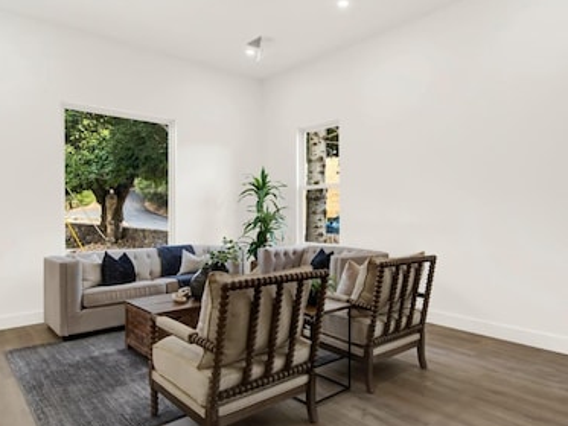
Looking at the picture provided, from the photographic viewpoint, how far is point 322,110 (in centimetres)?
589

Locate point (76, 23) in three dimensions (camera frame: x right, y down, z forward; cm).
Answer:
(-241, -223, 500)

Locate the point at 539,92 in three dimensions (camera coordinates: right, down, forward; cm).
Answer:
(239, -112, 364)

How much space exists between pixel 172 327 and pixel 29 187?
3.50m

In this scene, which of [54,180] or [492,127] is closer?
[492,127]

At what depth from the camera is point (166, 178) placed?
615cm

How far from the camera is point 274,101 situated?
6755 millimetres

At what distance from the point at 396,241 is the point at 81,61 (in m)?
4.46

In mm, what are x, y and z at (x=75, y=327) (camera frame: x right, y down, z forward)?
(-2058, 1147, 4256)

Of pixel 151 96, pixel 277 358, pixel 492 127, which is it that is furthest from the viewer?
pixel 151 96

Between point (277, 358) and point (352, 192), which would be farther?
point (352, 192)

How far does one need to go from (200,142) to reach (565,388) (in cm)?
532

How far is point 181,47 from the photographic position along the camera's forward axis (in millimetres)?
5681

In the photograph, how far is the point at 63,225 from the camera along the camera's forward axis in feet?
16.9

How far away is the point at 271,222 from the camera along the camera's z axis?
6.42 m

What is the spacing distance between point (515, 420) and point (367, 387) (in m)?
0.94

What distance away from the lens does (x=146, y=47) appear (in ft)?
18.7

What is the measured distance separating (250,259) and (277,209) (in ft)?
2.94

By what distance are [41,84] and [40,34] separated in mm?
573

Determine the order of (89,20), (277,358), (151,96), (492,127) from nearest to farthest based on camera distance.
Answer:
(277,358) → (492,127) → (89,20) → (151,96)

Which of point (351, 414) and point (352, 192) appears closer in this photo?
point (351, 414)

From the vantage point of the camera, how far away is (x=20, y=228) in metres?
4.84

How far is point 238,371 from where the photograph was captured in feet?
7.10
